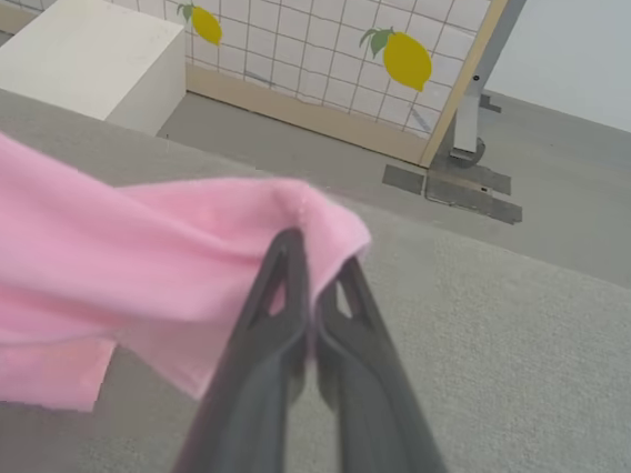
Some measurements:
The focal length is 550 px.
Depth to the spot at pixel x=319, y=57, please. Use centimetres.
85.3 cm.

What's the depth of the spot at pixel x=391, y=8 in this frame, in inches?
29.9 in.

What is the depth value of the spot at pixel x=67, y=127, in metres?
0.436 m.

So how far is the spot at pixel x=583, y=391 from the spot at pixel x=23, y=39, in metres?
0.856 m.

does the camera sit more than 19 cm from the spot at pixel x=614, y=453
Yes.

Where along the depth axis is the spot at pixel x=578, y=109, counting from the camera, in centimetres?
99.0 cm.

